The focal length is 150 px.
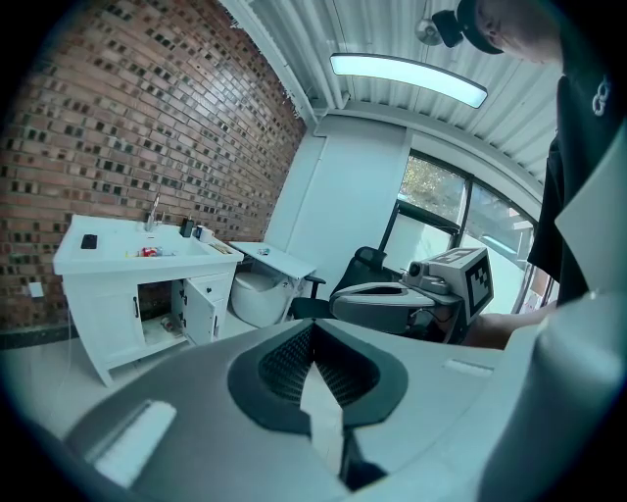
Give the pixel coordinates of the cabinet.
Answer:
(109,295)

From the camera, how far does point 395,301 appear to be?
0.130 metres

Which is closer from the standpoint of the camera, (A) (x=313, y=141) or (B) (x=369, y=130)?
(B) (x=369, y=130)

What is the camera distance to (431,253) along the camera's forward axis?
63.16 inches

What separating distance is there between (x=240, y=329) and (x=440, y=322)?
63.35 inches

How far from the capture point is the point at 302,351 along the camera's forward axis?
0.086 meters

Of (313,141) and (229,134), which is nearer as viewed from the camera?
(229,134)

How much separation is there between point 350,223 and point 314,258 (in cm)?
56.8

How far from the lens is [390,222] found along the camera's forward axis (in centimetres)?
165.6

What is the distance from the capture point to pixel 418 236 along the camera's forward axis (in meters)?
1.649

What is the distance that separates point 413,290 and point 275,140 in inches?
72.53

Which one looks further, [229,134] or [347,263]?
[347,263]

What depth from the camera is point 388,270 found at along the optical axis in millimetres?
1194

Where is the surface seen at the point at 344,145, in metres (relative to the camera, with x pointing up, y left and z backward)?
(1.297, -0.388, -1.606)

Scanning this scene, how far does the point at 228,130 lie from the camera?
2.971 feet

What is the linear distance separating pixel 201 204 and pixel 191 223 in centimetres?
20.3

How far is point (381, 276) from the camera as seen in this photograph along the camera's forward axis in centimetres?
121.2

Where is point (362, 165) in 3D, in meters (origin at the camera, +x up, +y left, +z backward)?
(0.982, -0.579, -1.542)
